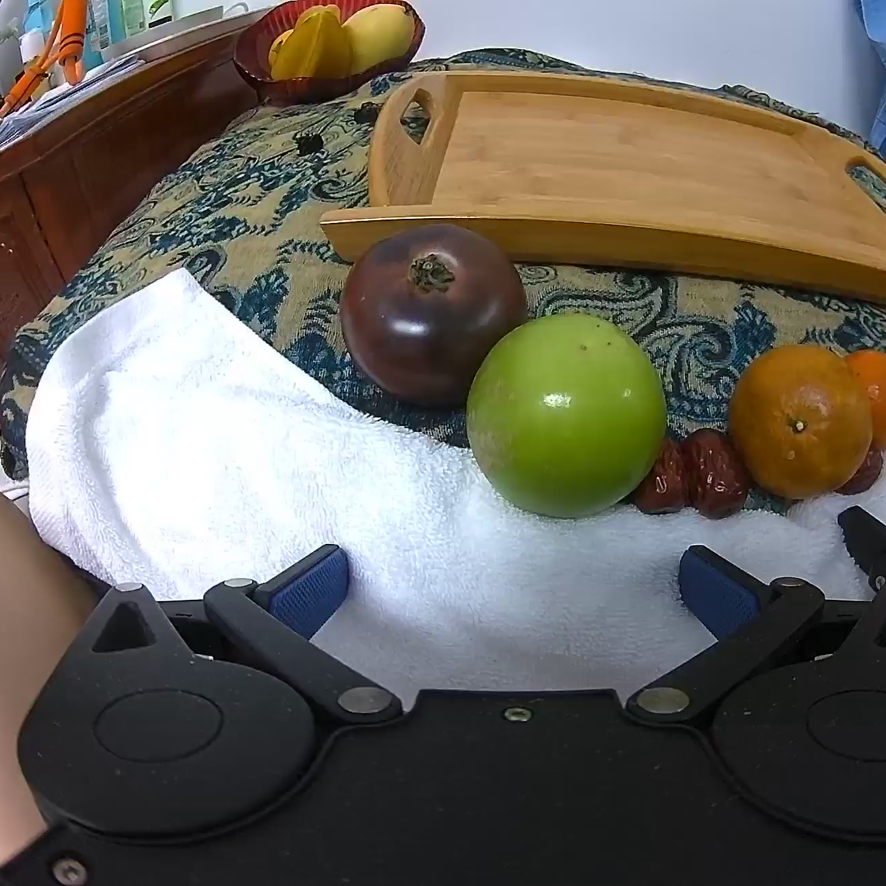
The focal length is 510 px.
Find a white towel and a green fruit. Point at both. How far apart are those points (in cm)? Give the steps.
White towel: at (187, 459), depth ≈ 14.8 cm
Green fruit: at (566, 410), depth ≈ 12.8 cm
Offset across the image ≈ 12.6 cm
Depth offset = 14.8 − 12.8 = 2.0 cm
Total distance = √(offset across the image² + depth offset²) = √(12.6² + 2.0²) = 12.8 cm
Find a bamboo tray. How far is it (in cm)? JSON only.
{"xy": [562, 167], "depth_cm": 26.6}
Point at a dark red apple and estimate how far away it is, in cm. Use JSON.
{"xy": [426, 302], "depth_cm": 15.4}
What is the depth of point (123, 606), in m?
0.070
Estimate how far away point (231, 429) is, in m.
0.154
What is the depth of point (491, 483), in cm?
14.5
